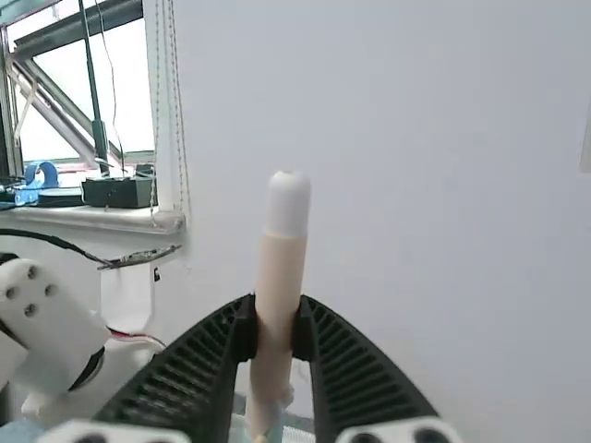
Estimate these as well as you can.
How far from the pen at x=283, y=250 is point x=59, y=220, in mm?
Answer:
About 895 mm, straight-line.
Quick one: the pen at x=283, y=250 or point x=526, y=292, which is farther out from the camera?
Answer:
It's point x=526, y=292.
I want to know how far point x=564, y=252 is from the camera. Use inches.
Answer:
I'd estimate 16.1 in.
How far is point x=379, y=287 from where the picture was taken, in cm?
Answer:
Its depth is about 50.6 cm.
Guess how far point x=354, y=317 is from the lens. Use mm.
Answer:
About 535 mm.
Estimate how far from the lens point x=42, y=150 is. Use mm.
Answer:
Point x=42, y=150 sits about 1272 mm away.
